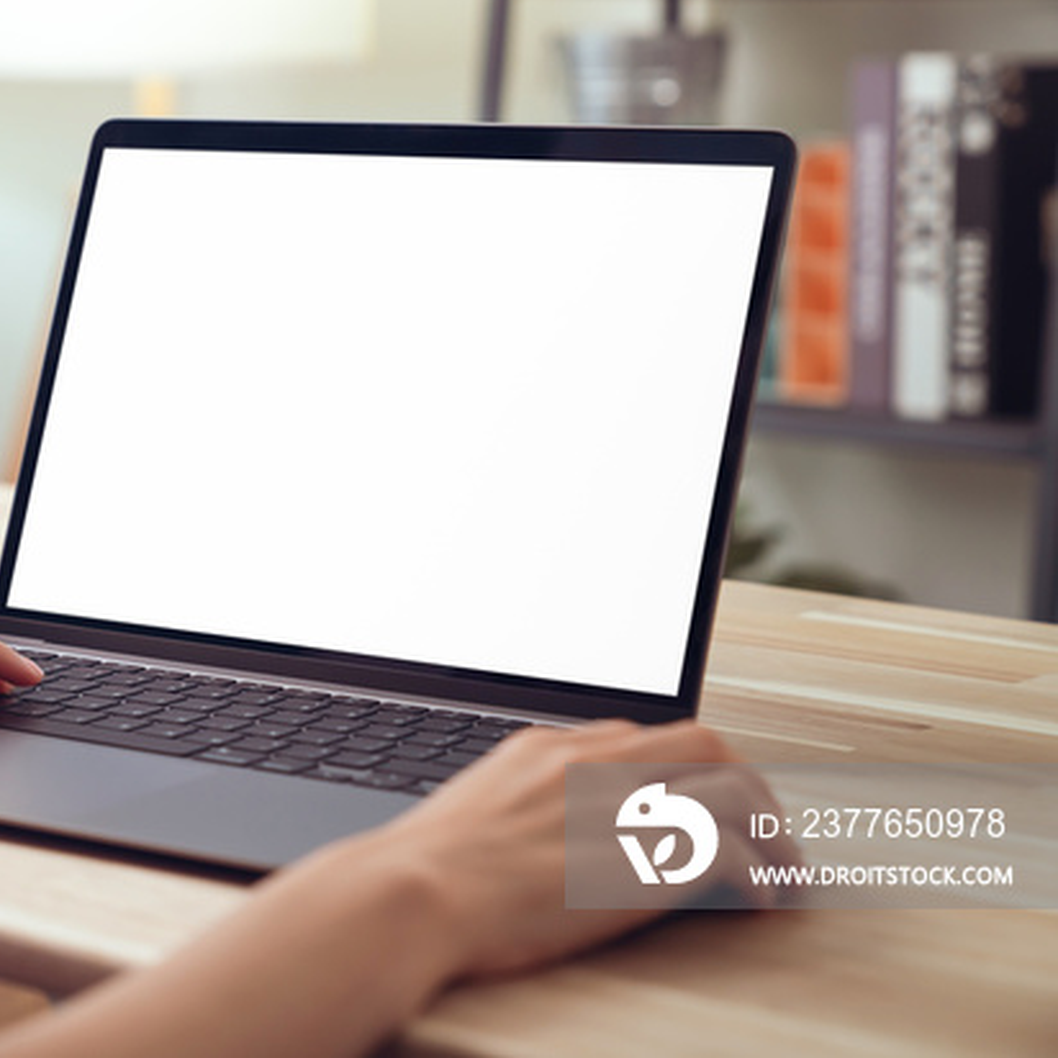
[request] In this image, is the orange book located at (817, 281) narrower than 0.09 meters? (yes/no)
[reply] yes
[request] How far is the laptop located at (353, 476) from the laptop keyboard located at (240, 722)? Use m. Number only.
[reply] 0.12
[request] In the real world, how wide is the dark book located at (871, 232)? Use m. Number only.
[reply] 0.03
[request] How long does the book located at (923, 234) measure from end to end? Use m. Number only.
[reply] 0.23
